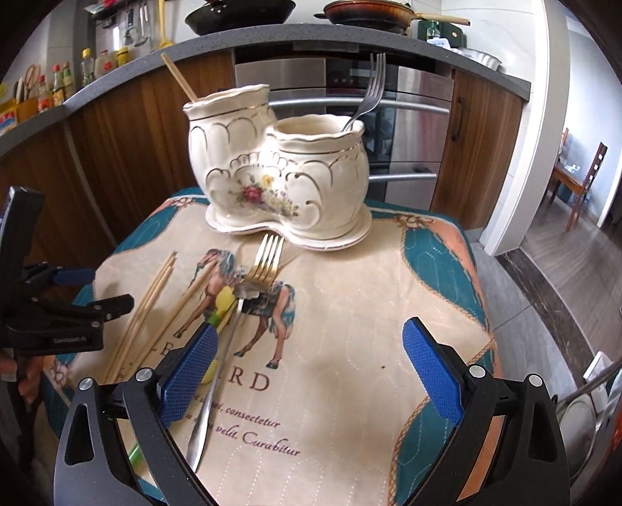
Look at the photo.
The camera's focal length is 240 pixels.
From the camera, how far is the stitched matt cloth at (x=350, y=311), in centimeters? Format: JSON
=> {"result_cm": 18.3}
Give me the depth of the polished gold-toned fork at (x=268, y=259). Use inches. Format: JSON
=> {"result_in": 9.0}
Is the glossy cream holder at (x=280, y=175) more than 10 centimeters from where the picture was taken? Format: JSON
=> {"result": true}
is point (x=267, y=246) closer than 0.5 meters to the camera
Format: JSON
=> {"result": true}
